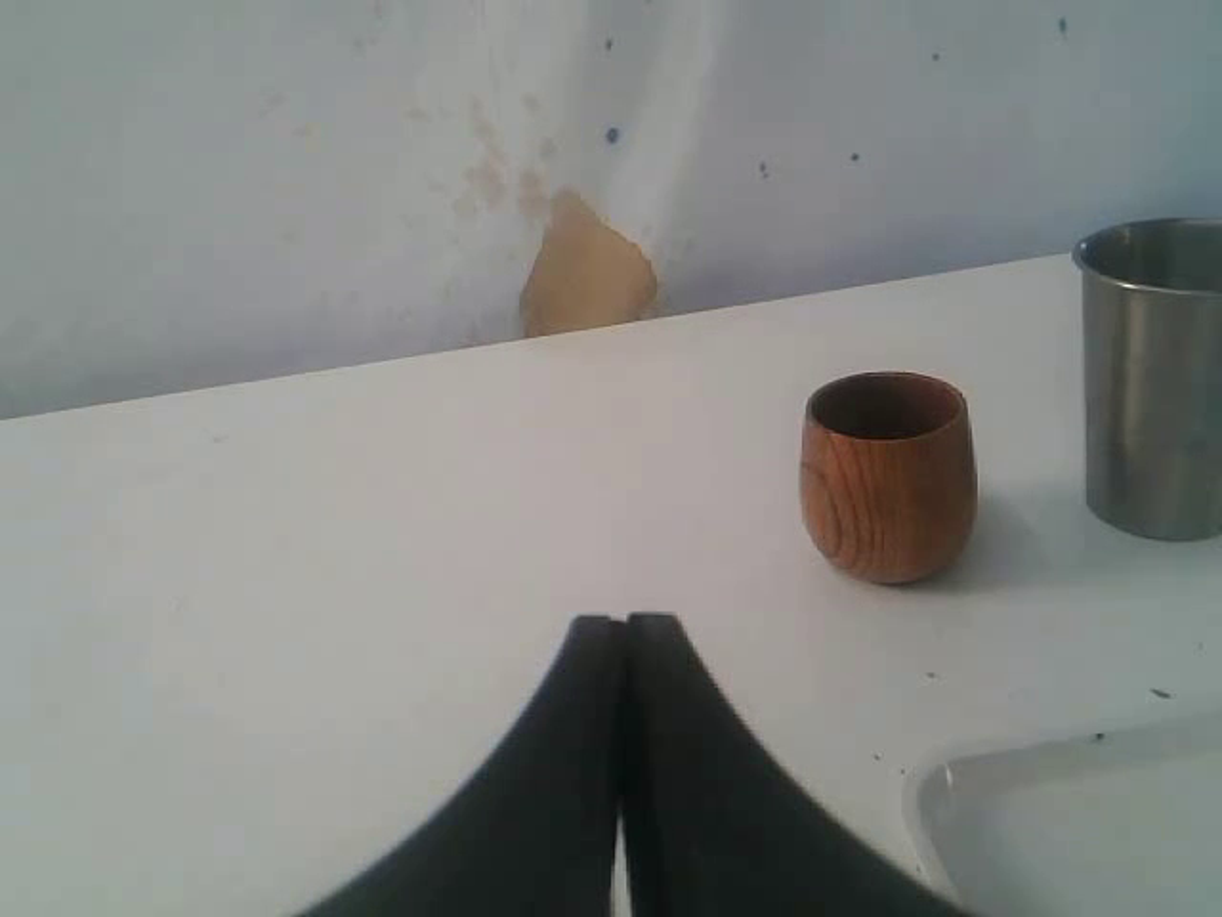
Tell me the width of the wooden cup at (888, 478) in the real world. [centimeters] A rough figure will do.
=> That'd be about 7 centimeters.
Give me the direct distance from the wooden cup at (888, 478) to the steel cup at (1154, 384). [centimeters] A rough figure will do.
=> 11 centimeters or so.
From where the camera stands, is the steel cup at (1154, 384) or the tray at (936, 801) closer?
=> Closer: the tray
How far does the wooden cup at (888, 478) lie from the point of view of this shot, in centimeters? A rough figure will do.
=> Estimated at 38 centimeters.
